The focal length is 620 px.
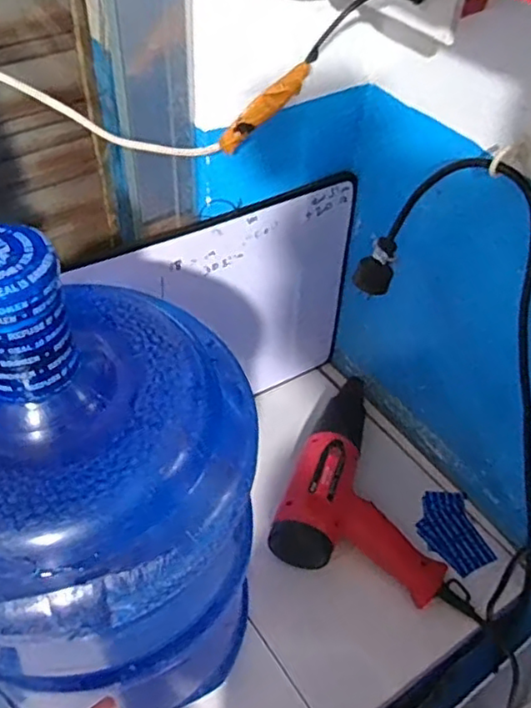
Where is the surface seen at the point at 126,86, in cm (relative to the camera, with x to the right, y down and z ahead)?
(-11.3, -21.6, 52.0)

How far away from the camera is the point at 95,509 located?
31.5 centimetres

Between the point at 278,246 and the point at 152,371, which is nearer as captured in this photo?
the point at 152,371

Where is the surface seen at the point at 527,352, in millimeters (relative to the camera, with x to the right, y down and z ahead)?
(238, -1, 575)

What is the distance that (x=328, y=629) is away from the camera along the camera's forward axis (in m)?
0.647

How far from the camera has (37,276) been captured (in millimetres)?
288

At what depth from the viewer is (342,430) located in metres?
0.780

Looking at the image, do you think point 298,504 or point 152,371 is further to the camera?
point 298,504

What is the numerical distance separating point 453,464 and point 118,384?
541 mm

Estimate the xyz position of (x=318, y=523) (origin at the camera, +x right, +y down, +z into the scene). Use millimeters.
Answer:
(56, 182, 660)

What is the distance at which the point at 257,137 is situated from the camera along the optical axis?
0.610m

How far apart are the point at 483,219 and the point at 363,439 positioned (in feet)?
1.069

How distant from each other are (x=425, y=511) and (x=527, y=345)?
274 mm

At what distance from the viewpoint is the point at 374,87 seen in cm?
63.5

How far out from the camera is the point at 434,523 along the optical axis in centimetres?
74.6

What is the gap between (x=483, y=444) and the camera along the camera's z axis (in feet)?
2.393

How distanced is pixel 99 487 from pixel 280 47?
0.458 meters

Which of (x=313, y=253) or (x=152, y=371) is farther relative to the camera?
(x=313, y=253)

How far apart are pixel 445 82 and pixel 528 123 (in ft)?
0.297

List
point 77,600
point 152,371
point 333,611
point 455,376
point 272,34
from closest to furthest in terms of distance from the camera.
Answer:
point 77,600
point 152,371
point 272,34
point 333,611
point 455,376

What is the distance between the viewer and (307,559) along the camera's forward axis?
666 mm

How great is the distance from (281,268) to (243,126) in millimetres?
240

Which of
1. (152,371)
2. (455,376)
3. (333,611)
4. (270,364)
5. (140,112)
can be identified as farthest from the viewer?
(270,364)
